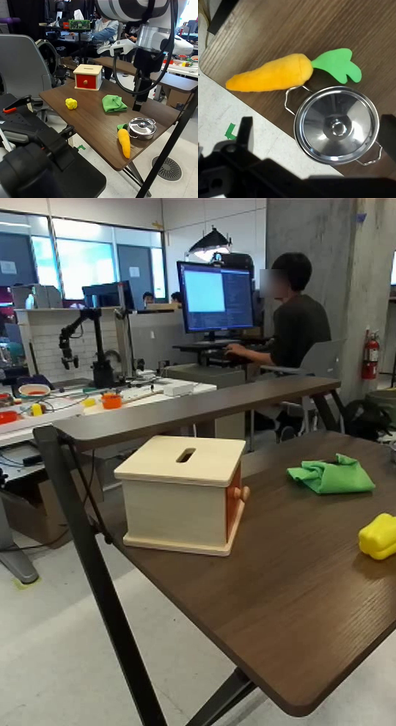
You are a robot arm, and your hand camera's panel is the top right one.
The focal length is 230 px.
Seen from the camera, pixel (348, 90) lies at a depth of 11.2 in.
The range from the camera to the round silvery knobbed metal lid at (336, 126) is 11.4 in.
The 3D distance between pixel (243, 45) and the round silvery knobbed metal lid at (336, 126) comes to 6.1 in.
